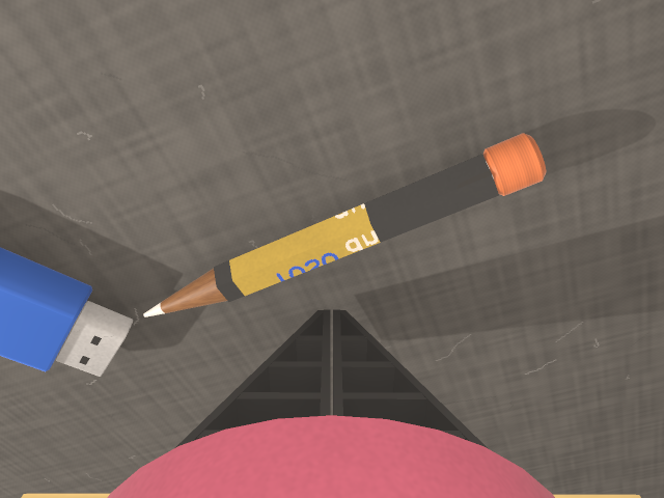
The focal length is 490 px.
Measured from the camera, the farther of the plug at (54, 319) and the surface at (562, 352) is the surface at (562, 352).
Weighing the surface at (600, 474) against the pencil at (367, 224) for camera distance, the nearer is the pencil at (367, 224).
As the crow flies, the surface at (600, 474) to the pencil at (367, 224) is 0.14 metres.
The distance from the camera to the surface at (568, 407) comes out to 0.15 metres.
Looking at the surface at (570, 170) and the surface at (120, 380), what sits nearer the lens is the surface at (570, 170).
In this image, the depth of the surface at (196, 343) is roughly 0.13 metres.
